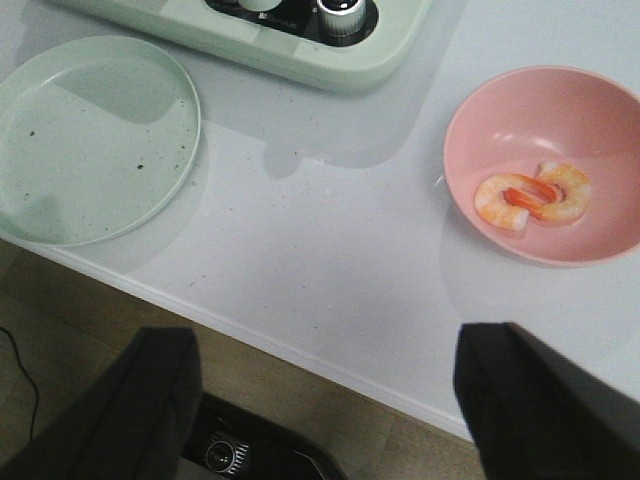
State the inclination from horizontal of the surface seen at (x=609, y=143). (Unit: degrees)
63 deg.

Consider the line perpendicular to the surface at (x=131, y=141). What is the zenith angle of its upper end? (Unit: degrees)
1 deg.

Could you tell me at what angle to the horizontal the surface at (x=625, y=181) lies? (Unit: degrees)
58 deg.

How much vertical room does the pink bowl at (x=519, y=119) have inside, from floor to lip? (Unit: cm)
5 cm.

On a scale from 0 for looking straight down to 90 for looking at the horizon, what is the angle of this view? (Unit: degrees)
19 deg.

